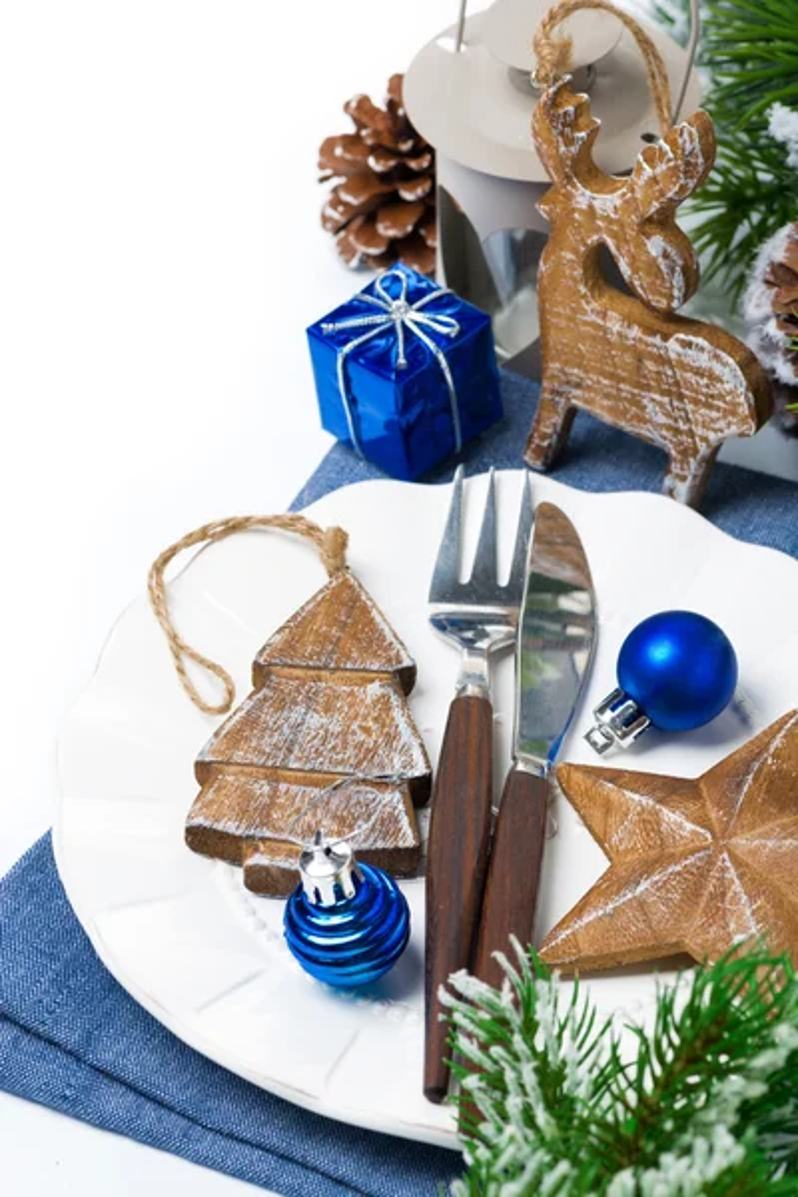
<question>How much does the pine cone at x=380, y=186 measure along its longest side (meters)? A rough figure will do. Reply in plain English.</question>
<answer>0.07 metres or so.</answer>
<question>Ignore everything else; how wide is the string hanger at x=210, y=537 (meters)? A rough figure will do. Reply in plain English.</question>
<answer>Maybe 0.04 metres.</answer>
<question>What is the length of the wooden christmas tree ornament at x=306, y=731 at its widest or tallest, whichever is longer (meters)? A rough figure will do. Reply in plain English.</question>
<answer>Looks like 0.10 metres.</answer>
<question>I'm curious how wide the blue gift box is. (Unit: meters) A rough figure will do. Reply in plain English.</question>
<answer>My estimate is 0.06 metres.</answer>
